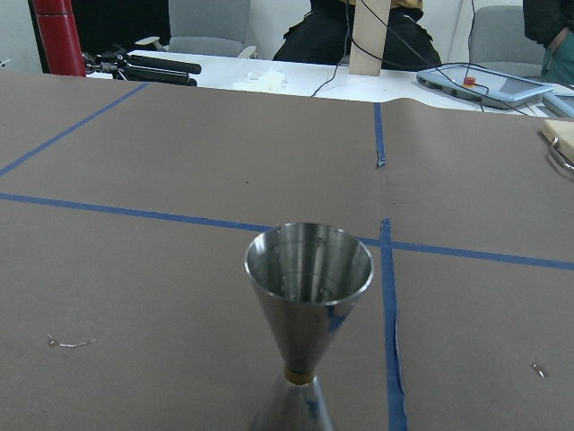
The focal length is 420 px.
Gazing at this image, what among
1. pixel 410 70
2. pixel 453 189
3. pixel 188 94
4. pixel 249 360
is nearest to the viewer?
pixel 249 360

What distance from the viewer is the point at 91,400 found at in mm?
229

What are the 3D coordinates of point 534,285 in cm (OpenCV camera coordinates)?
(19.2, 5.2, 32.4)

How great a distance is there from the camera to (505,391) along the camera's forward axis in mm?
244

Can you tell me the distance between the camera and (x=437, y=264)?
341mm

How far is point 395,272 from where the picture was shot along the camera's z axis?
33.0cm

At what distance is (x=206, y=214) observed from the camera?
39.1 cm

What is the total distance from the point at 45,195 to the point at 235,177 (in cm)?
18.8

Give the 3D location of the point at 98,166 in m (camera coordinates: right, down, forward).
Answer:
(-0.210, -0.057, 0.463)

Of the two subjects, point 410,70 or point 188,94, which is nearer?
point 188,94

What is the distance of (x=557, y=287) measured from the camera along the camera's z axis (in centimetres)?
32.2

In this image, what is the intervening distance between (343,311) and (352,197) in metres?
0.295

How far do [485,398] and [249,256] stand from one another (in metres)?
0.177

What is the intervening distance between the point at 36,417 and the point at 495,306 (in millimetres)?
299

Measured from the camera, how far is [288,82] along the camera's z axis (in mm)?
1150

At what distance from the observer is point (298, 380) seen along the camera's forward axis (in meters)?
0.181

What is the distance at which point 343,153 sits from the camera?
519mm

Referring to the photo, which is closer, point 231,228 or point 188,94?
point 231,228

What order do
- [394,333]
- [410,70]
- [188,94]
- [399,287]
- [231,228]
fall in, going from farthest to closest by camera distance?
[410,70]
[188,94]
[231,228]
[399,287]
[394,333]

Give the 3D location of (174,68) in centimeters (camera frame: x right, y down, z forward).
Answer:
(-27.0, -35.6, 99.7)

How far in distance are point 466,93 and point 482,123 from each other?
0.487 metres

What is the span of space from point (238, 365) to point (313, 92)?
3.076 ft

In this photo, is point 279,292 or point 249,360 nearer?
point 279,292
